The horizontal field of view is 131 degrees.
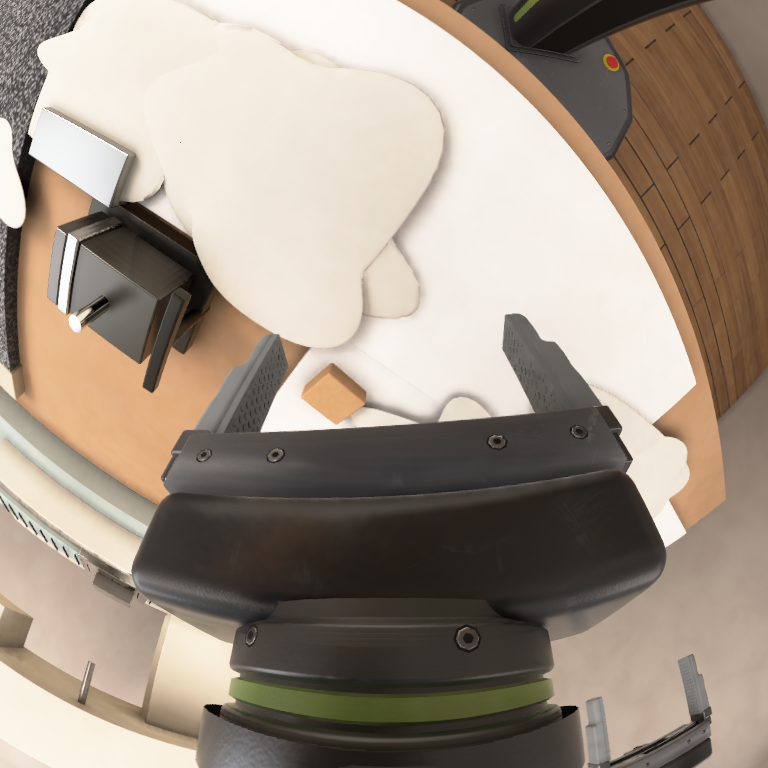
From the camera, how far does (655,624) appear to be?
3.583ft

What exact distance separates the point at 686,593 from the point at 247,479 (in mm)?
2282

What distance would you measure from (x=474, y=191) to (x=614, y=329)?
0.185 m

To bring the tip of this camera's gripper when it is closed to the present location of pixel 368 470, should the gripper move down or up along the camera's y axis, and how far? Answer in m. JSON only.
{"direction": "down", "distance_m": 0.040}

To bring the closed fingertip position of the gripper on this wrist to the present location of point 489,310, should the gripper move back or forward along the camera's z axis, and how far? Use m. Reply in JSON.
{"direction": "forward", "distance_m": 0.096}

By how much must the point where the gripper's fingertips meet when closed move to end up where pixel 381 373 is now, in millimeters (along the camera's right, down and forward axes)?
(-6, 12, 136)

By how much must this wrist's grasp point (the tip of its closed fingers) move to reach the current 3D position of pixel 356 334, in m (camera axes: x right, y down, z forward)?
(-0.027, -0.019, 0.111)

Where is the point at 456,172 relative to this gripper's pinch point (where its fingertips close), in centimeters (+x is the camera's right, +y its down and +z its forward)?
(4.6, -12.5, 3.5)

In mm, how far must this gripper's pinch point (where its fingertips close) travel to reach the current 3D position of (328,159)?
134

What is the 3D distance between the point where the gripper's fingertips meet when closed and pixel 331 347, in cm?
11.7

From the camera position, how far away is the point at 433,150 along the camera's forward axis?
0.181 m

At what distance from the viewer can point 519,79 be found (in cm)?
16.1

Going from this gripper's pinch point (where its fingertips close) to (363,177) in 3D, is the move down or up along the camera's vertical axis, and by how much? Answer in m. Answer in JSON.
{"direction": "up", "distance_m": 0.114}

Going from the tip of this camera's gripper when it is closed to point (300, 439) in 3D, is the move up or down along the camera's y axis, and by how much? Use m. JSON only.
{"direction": "down", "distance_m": 0.035}

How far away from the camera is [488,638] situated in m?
0.035

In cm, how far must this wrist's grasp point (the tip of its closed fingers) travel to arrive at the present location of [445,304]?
11.2

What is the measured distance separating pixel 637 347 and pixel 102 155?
1.695 feet

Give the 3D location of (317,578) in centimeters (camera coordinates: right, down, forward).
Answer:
(-1.1, 3.2, 4.8)

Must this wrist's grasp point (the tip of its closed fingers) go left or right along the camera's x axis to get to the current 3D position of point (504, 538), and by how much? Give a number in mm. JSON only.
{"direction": "right", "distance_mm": 17}

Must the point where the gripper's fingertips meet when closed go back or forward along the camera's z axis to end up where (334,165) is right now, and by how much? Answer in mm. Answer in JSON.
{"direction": "forward", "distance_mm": 25}
